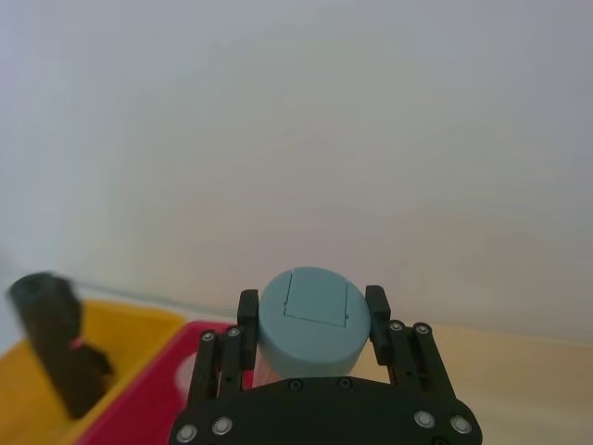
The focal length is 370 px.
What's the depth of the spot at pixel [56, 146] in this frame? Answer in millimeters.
505 mm
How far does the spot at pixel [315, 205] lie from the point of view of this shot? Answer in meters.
0.398 m
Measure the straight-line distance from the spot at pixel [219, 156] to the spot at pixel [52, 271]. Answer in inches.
19.4 in
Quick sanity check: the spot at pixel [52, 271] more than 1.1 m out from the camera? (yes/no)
no
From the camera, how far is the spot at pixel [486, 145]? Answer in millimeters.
312 mm
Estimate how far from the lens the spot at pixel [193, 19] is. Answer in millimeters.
352 mm
